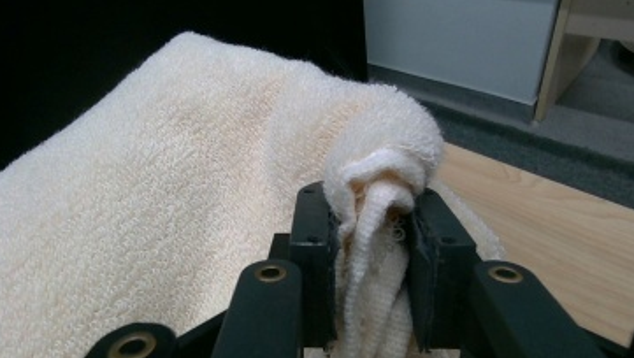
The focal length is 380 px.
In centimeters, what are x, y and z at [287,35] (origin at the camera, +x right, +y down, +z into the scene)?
(-8.8, -43.0, 116.1)

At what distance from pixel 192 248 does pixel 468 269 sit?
0.083m

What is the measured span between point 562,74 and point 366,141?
153.5cm

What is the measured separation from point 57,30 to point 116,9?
12.4cm

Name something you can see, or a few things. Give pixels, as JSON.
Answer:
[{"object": "towel", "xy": [136, 243]}]

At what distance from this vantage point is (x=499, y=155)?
1279 millimetres

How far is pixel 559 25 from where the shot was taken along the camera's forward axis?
1117 millimetres

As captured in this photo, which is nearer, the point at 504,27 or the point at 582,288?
the point at 582,288

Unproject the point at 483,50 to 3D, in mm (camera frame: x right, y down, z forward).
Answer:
(575, -444, 1298)

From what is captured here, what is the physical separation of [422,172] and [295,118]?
52mm

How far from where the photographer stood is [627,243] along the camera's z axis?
1.000ft

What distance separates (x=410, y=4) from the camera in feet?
4.435

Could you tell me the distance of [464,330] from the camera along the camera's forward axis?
0.074 metres

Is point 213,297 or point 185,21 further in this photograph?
point 185,21

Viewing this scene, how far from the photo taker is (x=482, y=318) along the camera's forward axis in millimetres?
64

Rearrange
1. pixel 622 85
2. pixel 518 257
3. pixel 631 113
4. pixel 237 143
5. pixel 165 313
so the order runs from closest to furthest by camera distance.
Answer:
pixel 165 313 → pixel 237 143 → pixel 518 257 → pixel 631 113 → pixel 622 85

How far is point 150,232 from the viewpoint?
11.2cm

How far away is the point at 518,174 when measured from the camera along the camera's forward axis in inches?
15.08
